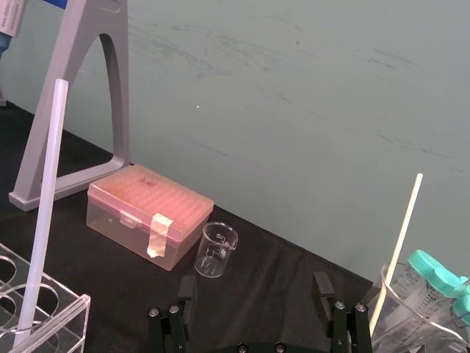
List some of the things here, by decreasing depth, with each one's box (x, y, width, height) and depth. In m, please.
- small glass beaker: [195, 221, 43, 57], 0.332 m
- pink pipette tip box: [87, 165, 127, 106], 0.286 m
- gray pipette stand: [10, 0, 119, 210], 0.275 m
- white plastic rod: [14, 79, 54, 267], 0.173 m

